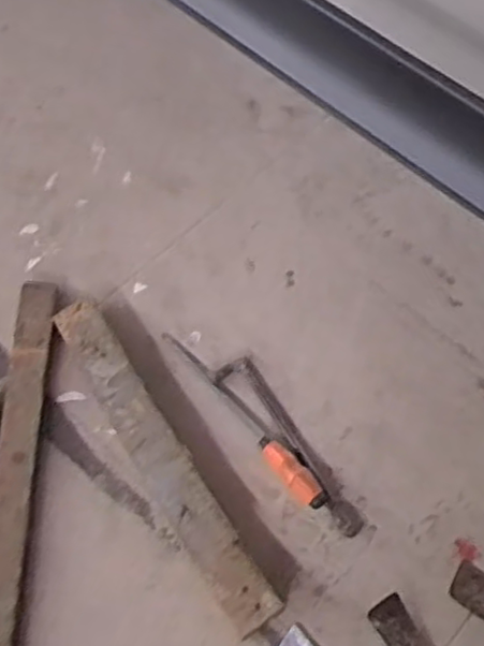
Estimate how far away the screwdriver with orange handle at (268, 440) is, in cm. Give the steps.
Edge pixels: (176, 338), (314, 509)
True span ≈ 26.6 cm
Span in the image = √((314 - 176)² + (509 - 338)²) = 220 px
Focal length ≈ 750 px
Depth = focal length × true span / span in the image = 750 × 26.6 / 220 = 90.7 cm
